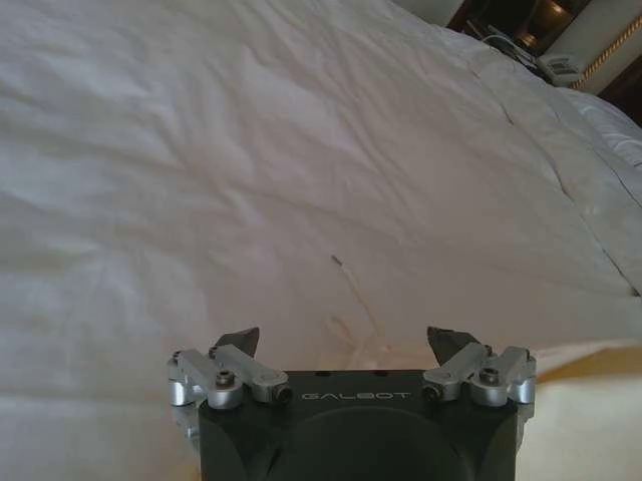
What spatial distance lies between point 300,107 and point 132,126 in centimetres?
22.7

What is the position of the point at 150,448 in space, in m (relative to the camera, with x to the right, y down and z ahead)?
(-0.097, 0.115, 0.222)

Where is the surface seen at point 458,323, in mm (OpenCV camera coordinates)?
(149, 85, 433)

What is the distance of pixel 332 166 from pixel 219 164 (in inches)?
5.81

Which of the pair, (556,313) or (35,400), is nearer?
(35,400)

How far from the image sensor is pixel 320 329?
0.334 metres

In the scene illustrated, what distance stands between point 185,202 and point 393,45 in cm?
83.8

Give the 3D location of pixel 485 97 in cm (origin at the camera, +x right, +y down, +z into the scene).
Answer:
(44.7, -40.9, 108.6)

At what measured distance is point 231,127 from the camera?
0.441 m

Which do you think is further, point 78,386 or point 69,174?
point 69,174

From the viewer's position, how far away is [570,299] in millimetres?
574

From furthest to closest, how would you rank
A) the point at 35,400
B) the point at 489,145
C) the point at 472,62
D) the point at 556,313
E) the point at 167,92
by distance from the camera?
the point at 472,62 > the point at 489,145 > the point at 556,313 > the point at 167,92 > the point at 35,400

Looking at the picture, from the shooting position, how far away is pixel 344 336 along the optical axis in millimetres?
342

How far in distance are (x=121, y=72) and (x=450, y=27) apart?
3556mm

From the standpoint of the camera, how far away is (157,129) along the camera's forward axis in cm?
38.6

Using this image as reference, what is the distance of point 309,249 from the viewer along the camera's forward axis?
0.386 meters

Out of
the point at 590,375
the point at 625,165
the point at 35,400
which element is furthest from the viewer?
the point at 625,165

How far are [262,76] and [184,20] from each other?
5.11 inches

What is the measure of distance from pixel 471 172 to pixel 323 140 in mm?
314

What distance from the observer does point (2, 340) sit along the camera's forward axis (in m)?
0.216

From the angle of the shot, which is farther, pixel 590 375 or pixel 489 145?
pixel 489 145

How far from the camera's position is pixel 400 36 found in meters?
1.085

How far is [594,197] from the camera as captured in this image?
2.760 feet
